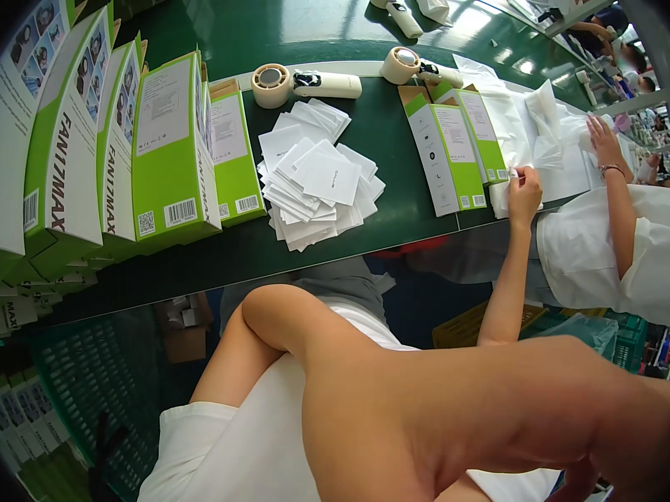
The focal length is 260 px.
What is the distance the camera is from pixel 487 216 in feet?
1.340

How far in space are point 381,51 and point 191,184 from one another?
1.460ft

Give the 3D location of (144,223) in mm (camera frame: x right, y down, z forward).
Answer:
(-144, -22, 156)

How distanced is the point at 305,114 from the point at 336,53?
168 millimetres

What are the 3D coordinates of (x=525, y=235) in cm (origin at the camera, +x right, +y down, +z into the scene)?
(33.1, -2.9, 35.9)

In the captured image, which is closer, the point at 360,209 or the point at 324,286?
the point at 360,209

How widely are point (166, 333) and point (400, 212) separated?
3.299 ft

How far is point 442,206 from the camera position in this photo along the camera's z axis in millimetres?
362

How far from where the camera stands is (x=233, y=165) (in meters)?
0.281

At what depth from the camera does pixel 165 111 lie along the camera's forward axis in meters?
0.159

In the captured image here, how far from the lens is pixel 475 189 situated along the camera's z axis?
341 mm

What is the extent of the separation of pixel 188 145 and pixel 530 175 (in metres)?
0.500

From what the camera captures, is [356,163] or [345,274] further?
[345,274]

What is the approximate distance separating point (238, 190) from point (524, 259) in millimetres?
457

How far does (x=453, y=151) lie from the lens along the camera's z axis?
1.091 feet

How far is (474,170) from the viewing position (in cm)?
34.1

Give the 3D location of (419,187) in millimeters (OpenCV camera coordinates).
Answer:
(135, -103, 389)

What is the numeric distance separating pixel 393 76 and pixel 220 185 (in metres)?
0.331

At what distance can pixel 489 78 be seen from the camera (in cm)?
41.1

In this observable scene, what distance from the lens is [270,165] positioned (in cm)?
32.9
